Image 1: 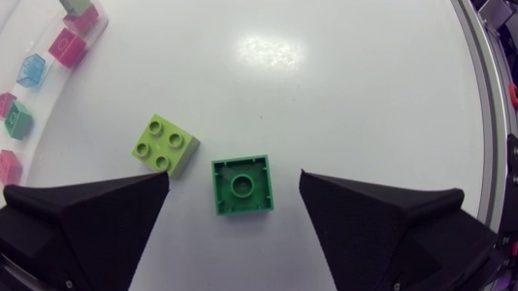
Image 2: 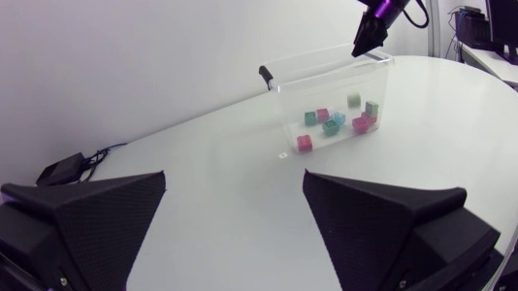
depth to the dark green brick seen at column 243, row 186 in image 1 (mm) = 126
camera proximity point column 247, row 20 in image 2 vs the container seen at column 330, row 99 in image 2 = container seen at column 330, row 99 in image 2
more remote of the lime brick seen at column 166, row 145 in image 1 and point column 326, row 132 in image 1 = point column 326, row 132 in image 1
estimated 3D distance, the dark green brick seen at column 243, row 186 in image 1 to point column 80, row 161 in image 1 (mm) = 138
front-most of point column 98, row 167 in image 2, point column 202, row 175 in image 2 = point column 202, row 175 in image 2
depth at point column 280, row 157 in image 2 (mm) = 501
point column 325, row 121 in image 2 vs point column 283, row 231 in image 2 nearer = point column 283, row 231 in image 2
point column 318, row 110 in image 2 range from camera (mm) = 429
